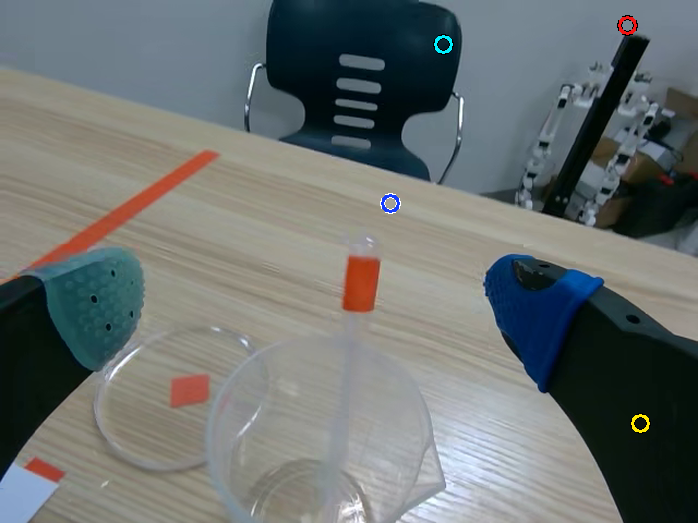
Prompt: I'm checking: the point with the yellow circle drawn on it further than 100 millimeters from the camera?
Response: no

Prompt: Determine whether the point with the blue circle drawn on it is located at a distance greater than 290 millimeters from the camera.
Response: yes

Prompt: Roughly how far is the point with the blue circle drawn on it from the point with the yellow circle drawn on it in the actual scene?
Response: Roughly 377 millimeters.

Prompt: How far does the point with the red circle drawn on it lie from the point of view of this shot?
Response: Depth: 1396 millimeters.

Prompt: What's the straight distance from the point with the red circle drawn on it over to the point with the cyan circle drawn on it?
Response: About 874 millimeters.

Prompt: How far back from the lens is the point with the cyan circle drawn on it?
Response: I'd estimate 964 millimeters.

